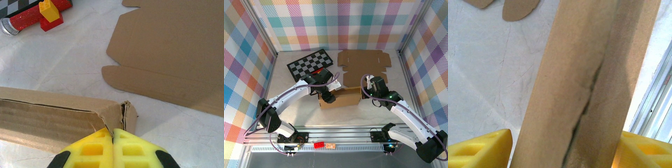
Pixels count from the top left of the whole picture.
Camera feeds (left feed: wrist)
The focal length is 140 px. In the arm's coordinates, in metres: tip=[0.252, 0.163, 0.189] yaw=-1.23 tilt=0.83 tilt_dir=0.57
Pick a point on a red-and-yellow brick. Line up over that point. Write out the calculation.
Red-and-yellow brick: pixel (49, 15)
Going straight down, the gripper lands at: (135, 134)
Offset right in the picture ≈ -0.202 m
Offset up in the picture ≈ 0.295 m
Picture right, in the arm's axes = (cos(yaw), sin(yaw)) = (cos(-1.23), sin(-1.23)) = (0.334, -0.942)
Picture up, in the arm's axes = (-sin(yaw), cos(yaw)) = (0.942, 0.334)
Move = offset right × picture right + offset up × picture up = -0.202 × (0.334, -0.942) + 0.295 × (0.942, 0.334) = (0.210, 0.289) m
Target = tip + move = (0.252, 0.163) + (0.210, 0.289) = (0.462, 0.452) m
Distance to move = √(0.210² + 0.289²) = 0.357 m
Lined up already (within 0.02 m)? 0.357 ≥ 0.02, so no
